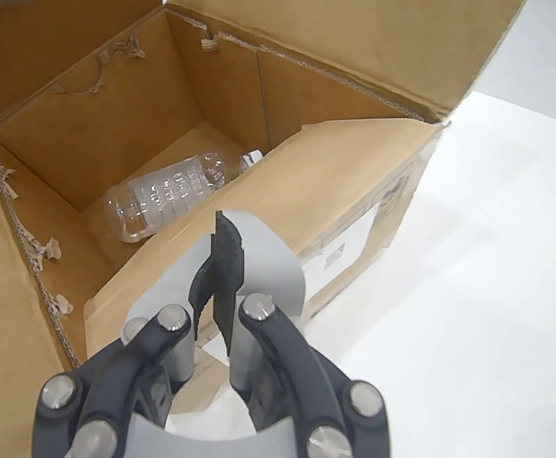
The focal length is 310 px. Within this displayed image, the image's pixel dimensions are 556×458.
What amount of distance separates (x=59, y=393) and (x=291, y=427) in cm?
5.2

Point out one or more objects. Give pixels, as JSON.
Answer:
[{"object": "clear plastic bottle", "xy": [167, 195]}]

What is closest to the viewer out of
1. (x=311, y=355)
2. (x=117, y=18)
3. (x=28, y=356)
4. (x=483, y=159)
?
(x=311, y=355)

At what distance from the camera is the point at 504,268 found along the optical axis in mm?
306

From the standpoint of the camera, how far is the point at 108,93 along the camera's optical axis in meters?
0.32

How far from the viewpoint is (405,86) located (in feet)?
0.70

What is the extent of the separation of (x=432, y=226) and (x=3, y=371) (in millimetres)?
361

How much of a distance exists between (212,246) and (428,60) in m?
0.18

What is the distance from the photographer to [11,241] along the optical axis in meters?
0.18

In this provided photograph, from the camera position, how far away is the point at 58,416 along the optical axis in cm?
5.7

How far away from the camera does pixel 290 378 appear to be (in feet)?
0.23

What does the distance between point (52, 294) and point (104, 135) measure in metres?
0.24

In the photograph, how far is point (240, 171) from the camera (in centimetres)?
38.3

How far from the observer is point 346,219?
0.18 meters

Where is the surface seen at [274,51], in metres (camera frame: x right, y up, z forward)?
(-0.004, 0.148, 0.260)

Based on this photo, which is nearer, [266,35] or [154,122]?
[266,35]

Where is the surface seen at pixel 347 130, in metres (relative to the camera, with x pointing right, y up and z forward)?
(0.046, 0.068, 0.227)
